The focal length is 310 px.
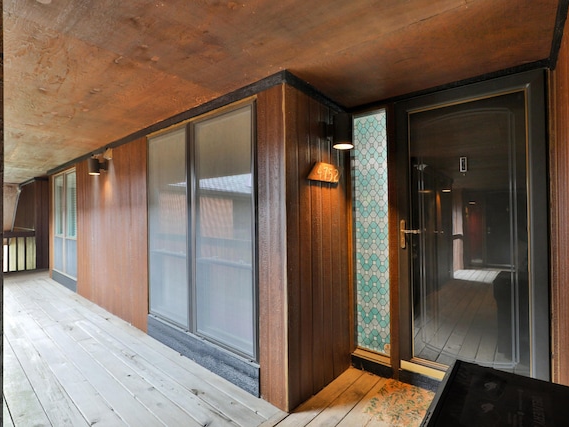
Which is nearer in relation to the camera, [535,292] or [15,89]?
[535,292]

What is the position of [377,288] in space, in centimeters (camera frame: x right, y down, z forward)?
(74, 60, 240)

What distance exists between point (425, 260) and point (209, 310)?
5.74ft

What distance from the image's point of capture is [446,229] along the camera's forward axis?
6.88 feet

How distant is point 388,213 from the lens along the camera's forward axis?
2312 millimetres

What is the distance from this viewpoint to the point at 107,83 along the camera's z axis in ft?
7.17

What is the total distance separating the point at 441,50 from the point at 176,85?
1.71m

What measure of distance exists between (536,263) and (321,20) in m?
1.79

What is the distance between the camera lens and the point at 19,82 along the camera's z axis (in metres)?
2.19

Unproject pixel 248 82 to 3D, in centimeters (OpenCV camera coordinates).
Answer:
(-24, -90, 213)

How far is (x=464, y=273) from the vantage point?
202cm

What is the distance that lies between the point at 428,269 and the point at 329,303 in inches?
30.0

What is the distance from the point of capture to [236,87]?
2.22 metres

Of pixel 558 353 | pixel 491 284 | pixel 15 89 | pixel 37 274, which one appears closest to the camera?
pixel 558 353

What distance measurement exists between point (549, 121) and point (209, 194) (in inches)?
91.8

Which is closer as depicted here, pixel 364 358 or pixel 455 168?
pixel 455 168

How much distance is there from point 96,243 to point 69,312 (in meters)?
0.92

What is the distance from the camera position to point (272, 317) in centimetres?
205

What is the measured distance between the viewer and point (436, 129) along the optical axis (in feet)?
6.91

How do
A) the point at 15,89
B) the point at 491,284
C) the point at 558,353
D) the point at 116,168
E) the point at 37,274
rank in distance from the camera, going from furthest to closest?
the point at 37,274
the point at 116,168
the point at 15,89
the point at 491,284
the point at 558,353

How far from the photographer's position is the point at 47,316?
3938mm

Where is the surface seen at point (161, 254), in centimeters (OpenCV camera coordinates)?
(-122, 41, 313)

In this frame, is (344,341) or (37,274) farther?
(37,274)
